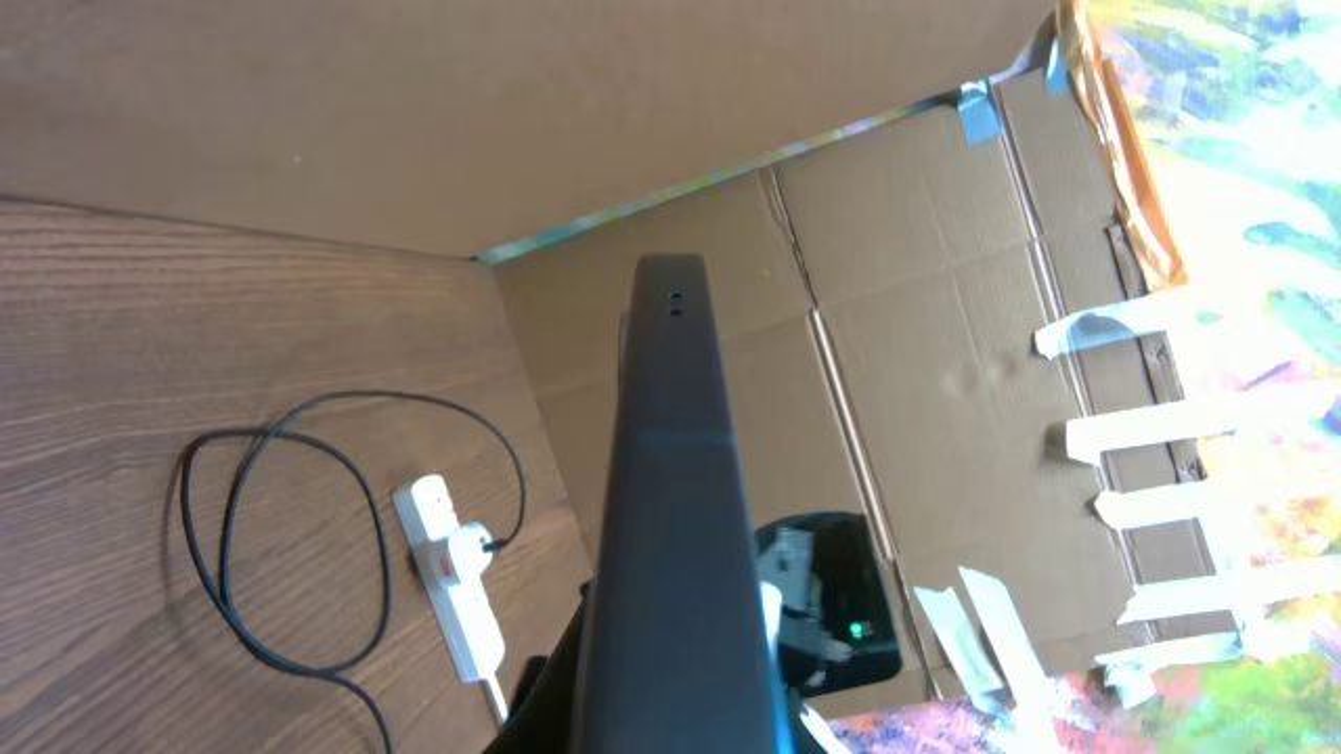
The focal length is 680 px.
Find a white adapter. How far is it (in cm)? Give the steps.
Location: (453, 558)
Edge pixels: (426, 475), (496, 668)
Apparent size = sqrt((496 - 426)^2 + (668 - 475)^2) = 205 px
Physical size ≈ 20.9 cm
Depth = focal length * physical size / apparent size = 680 * 20.9 / 205 = 69.3 cm
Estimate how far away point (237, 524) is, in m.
0.483
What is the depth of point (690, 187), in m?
0.971
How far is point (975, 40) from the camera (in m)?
0.711
